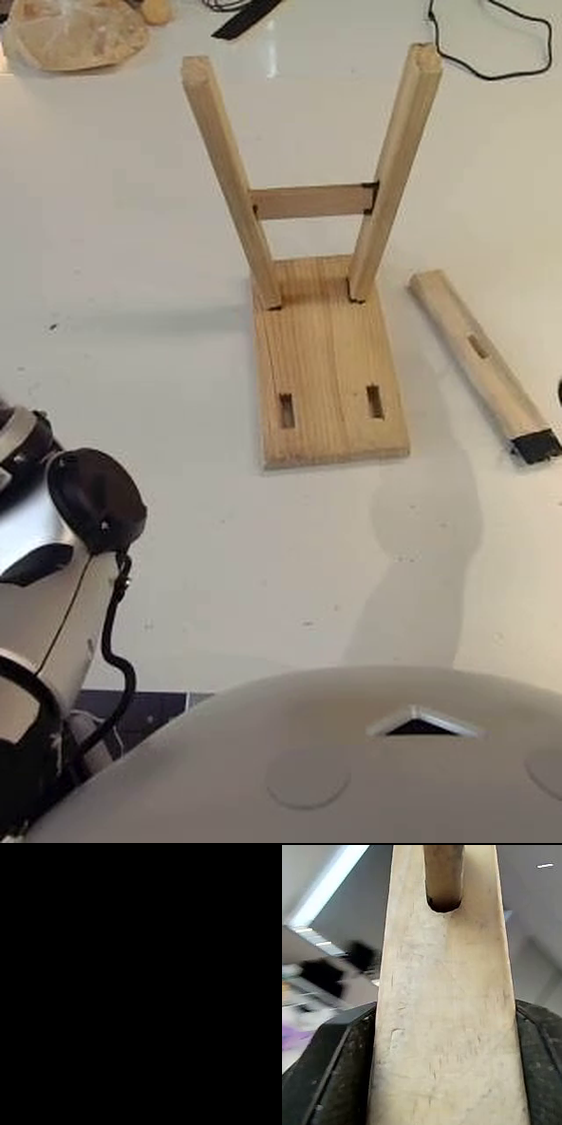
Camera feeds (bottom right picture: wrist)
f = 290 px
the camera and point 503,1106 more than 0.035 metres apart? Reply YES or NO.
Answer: YES
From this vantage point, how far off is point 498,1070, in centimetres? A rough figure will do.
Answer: About 7 centimetres
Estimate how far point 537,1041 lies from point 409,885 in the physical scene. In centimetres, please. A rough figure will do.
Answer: About 6 centimetres
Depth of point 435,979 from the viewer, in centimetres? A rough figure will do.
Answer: About 8 centimetres
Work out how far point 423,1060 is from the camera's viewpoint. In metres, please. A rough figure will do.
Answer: About 0.08 metres
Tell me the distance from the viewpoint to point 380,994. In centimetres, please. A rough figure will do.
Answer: About 8 centimetres
